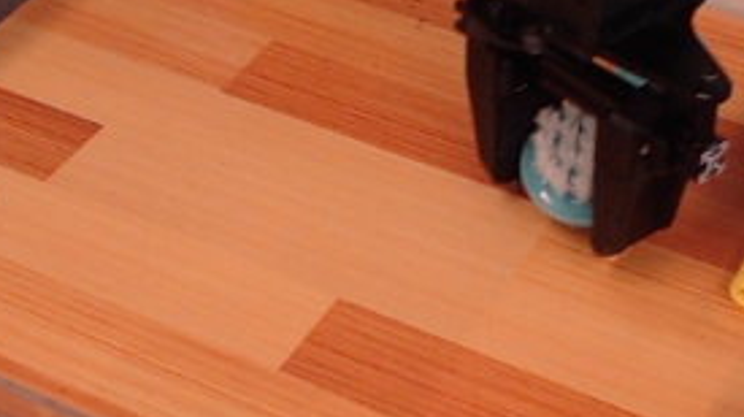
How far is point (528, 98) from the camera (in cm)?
49.0
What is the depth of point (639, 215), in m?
0.457
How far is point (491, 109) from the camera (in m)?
0.484
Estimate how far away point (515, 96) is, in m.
0.485
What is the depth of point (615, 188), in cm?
45.3
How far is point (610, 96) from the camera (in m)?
0.453
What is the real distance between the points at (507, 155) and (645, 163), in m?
0.068
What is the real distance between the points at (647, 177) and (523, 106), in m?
0.061
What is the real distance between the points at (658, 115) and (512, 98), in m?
0.064
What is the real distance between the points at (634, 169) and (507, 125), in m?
0.061
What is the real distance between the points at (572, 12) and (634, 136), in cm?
3.7
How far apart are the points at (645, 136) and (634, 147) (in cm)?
0.5
